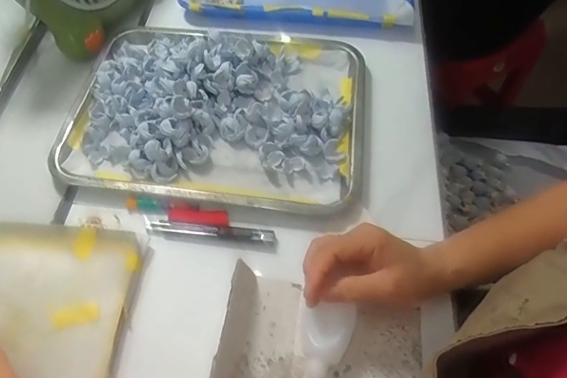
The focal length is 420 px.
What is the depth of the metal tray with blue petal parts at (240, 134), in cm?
49.9
